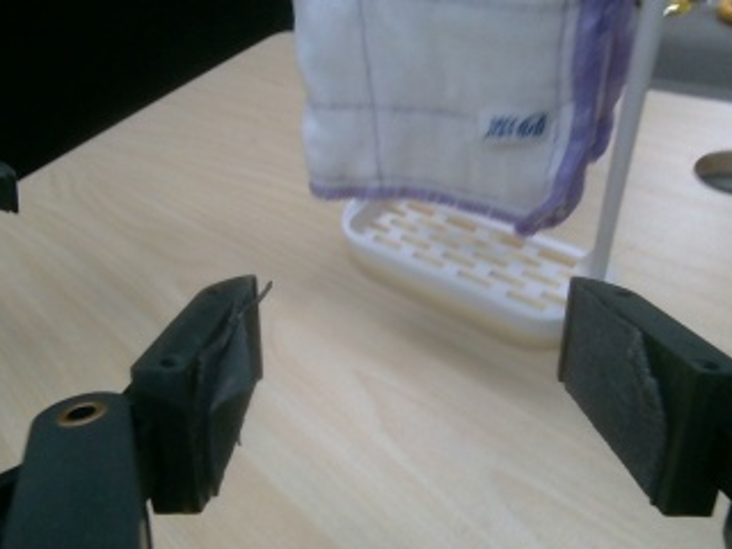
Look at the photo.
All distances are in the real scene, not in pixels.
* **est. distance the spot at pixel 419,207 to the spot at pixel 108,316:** 22.6 cm
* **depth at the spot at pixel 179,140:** 49.7 cm
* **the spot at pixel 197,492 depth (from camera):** 6.9 cm
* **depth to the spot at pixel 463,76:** 18.6 cm
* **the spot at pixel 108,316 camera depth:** 34.0 cm
